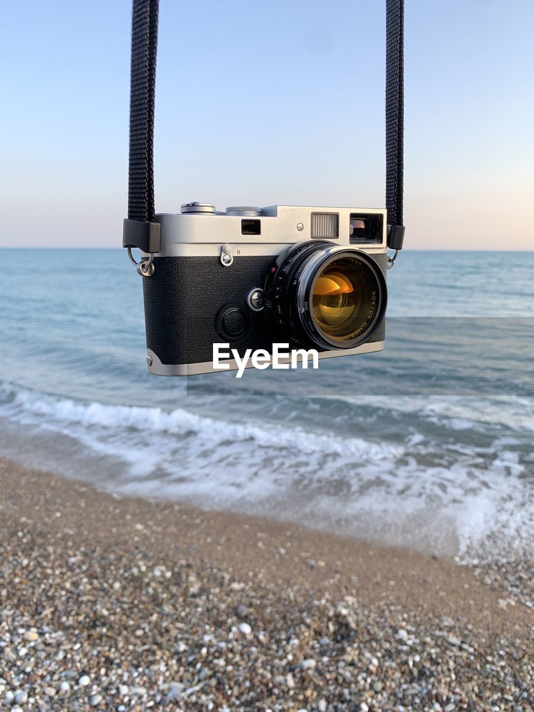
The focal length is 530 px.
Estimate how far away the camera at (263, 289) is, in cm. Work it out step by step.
Opposite edges: (142, 286), (386, 286)
Actual size ≈ 11.7 cm
Size in pixels = 386 - 142 = 244 px
Distance = focal length × actual size / size in pixels = 530 × 11.7 / 244 = 25.4 cm
